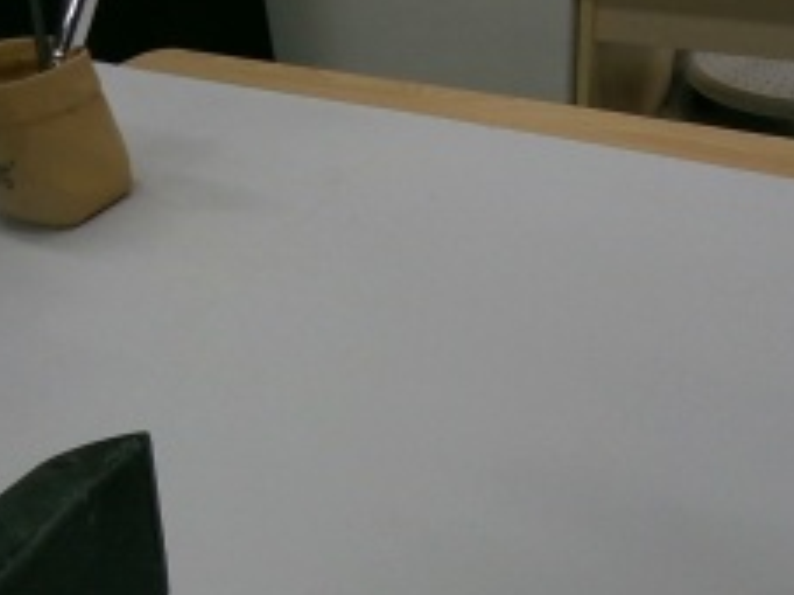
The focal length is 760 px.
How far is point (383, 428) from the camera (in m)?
0.277
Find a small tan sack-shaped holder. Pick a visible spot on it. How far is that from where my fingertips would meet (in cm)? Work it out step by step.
Where the fingertips would meet: pixel (502, 456), depth ≈ 11.2 cm
Small tan sack-shaped holder: pixel (33, 120), depth ≈ 37.2 cm
Ahead = object depth - fingertip depth = 37.2 - 11.2 = 26.0 cm
Right of the fingertips ≈ -21.0 cm
Down from the fingertips ≈ -15.0 cm
Distance = sqrt(ahead^2 + right^2 + down^2) = sqrt(26.0^2 + (-21.0)^2 + (-15.0)^2) = 36.6 cm
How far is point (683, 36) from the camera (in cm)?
137.0
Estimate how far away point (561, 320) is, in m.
0.317
